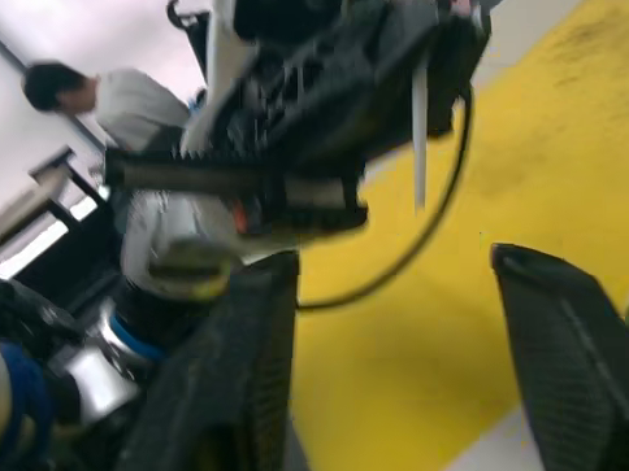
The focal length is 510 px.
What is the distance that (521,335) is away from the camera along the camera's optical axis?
0.287ft

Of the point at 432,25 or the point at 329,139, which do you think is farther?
the point at 329,139

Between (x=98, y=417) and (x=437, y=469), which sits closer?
(x=437, y=469)

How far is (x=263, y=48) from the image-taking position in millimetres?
158

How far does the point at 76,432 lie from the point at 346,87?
291 millimetres

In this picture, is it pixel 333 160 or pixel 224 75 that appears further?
pixel 224 75

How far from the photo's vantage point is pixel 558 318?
6.9 centimetres

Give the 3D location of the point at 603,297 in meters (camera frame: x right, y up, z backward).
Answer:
(0.042, -0.009, -0.071)

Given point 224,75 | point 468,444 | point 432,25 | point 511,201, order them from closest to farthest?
point 432,25 < point 224,75 < point 468,444 < point 511,201

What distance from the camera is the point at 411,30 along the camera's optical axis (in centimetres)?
9.4

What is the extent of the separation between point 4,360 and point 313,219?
0.765 ft

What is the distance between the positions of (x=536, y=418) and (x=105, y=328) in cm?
30.1

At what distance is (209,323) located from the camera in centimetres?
7.3

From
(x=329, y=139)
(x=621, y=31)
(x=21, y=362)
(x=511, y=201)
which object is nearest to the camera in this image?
(x=329, y=139)

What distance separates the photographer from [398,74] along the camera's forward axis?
0.327 ft

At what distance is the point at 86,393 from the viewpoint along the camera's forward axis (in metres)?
0.330

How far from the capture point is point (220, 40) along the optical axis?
7.26 inches

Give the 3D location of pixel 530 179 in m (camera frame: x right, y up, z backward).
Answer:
(0.167, 0.043, -0.376)

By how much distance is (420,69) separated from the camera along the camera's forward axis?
9.9cm

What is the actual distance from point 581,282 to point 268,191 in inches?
3.45

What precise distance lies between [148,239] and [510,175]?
278mm

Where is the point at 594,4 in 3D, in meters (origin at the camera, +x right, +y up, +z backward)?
(0.306, 0.253, -0.516)
